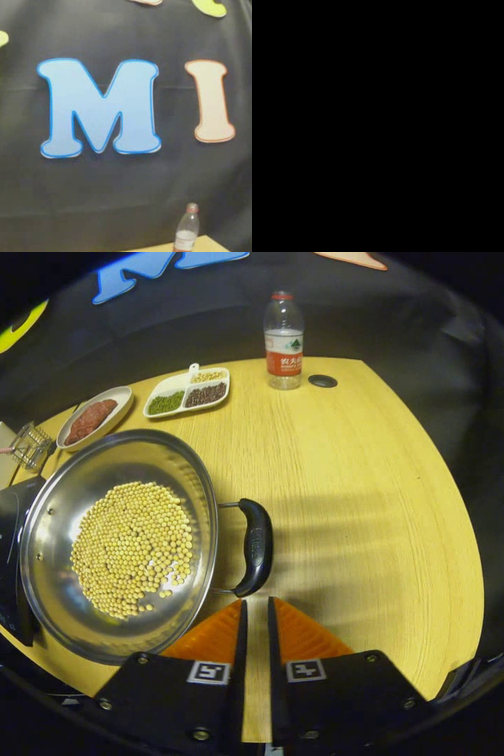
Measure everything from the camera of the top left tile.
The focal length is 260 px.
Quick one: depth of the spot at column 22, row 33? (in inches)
26.8 in from the camera.
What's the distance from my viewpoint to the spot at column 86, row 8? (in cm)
76.2 cm, roughly.
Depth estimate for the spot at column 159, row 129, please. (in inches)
I'd estimate 32.6 in.
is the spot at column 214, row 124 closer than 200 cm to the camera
Yes
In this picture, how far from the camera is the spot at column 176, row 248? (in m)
Close to 0.656 m.
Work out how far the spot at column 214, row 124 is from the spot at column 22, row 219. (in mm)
About 750 mm, straight-line.
